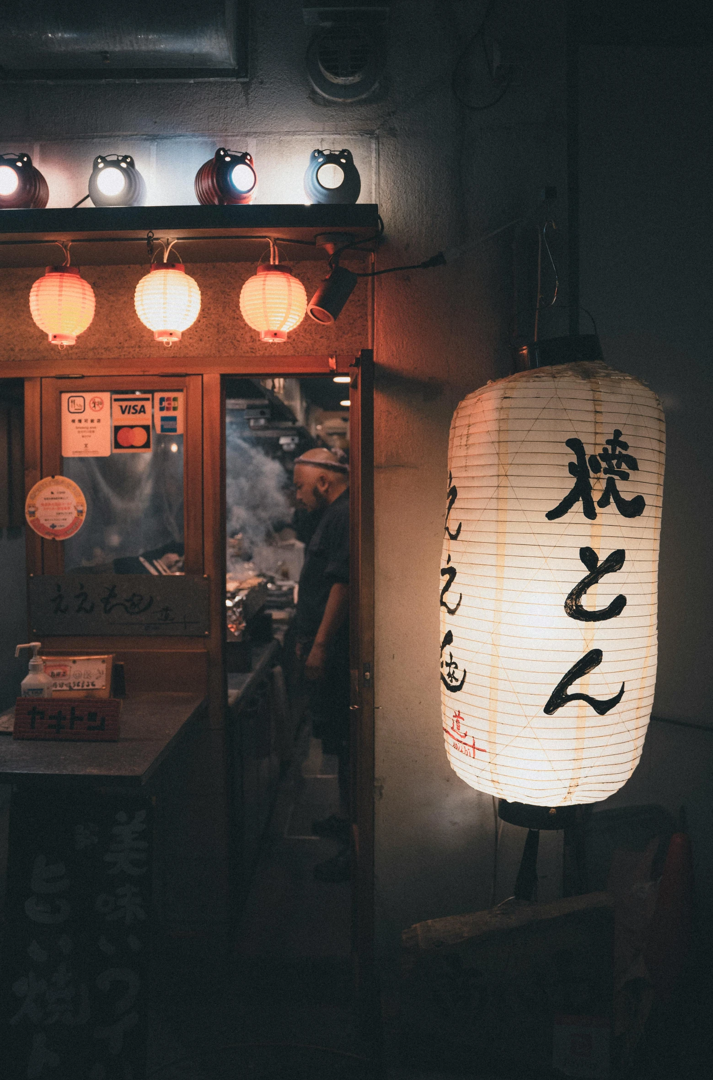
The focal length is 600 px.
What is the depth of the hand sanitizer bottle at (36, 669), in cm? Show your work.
Edge pixels: (29, 642), (38, 697)
Actual size ≈ 30.7 cm
Size in pixels = √((38 − 29)² + (697 − 642)²) = 56 px
Distance = focal length × actual size ÷ size in pixels = 600 × 30.7 ÷ 56 = 328.9 cm
